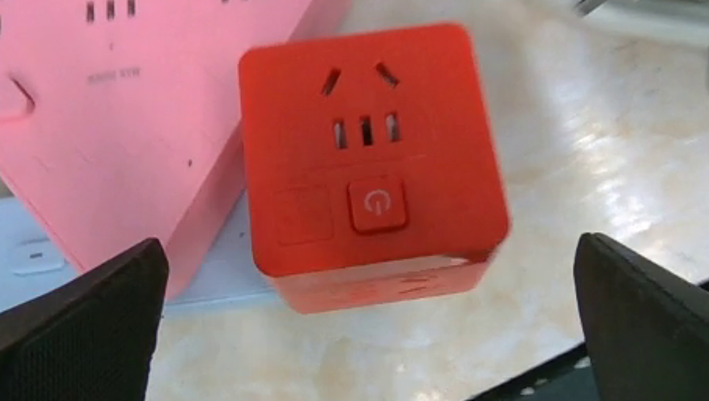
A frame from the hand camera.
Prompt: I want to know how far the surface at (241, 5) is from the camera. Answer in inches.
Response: It's roughly 7.8 in from the lens.

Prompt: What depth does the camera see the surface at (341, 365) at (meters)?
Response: Somewhere near 0.250 m.

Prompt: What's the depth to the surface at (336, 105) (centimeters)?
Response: The depth is 16.2 cm.

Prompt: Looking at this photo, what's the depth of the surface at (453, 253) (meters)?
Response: 0.151 m from the camera.

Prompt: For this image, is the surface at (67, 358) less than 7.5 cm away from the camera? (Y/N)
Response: N

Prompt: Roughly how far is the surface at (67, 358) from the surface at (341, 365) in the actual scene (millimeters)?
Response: It comes to 159 mm.

